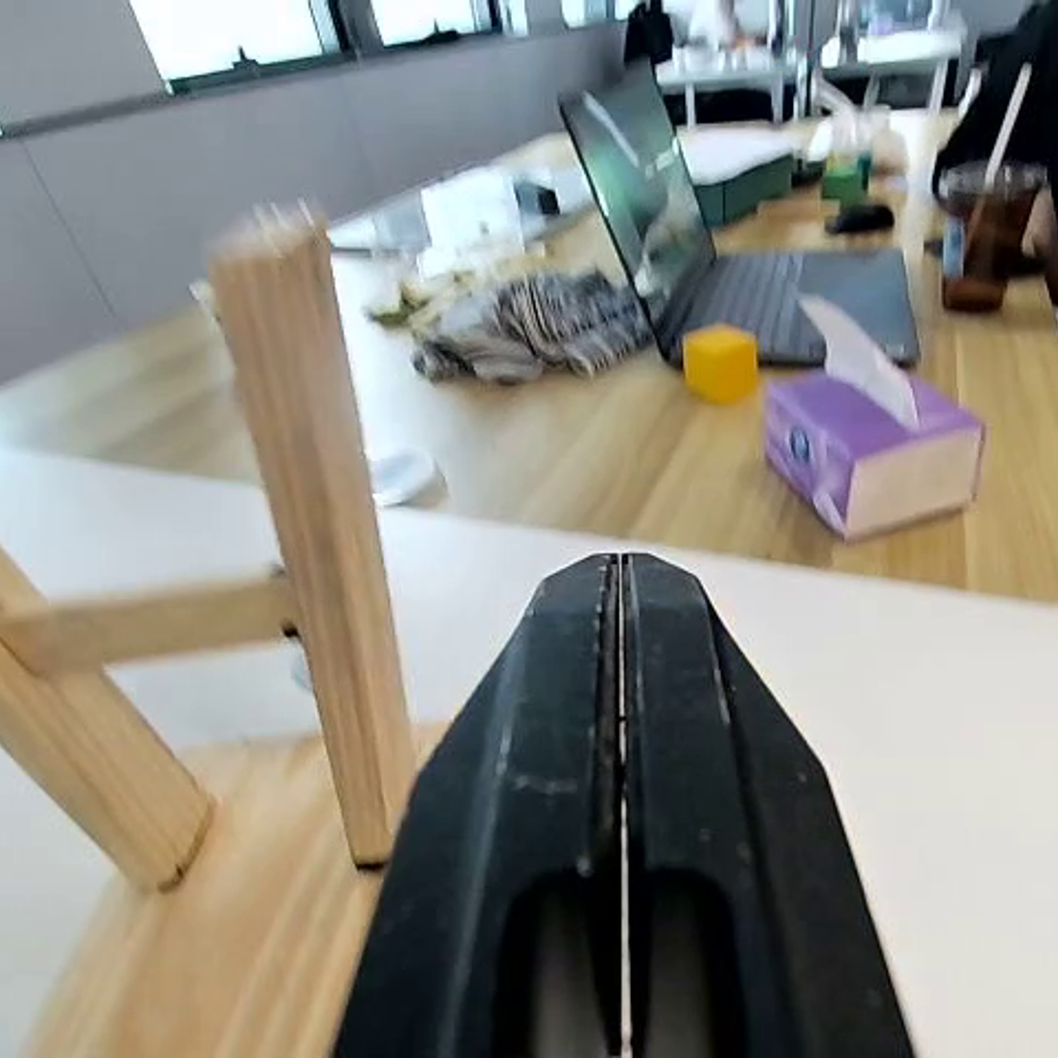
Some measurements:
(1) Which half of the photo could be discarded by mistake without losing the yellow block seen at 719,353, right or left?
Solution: Left.
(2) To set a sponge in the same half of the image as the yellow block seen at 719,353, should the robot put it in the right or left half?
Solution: Right.
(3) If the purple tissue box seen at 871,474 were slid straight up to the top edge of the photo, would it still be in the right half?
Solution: Yes.
